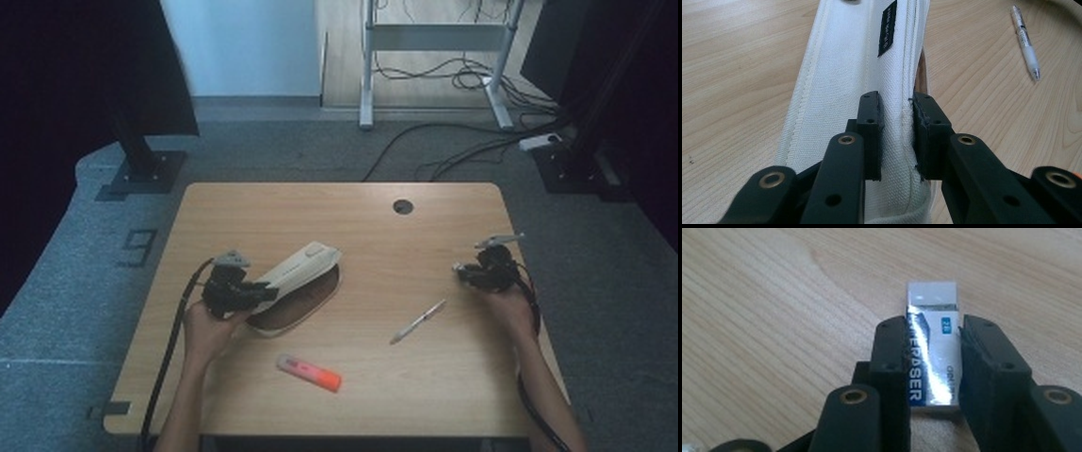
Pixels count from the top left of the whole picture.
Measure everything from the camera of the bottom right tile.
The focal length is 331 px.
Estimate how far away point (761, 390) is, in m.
0.113
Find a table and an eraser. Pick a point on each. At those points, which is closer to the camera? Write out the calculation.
Table: pixel (735, 257), depth ≈ 13.6 cm
Eraser: pixel (932, 355), depth ≈ 9.2 cm
Compare the depths: 9.2 < 13.6
Closer to the camera: eraser
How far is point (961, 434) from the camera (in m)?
0.103
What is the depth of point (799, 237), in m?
0.139
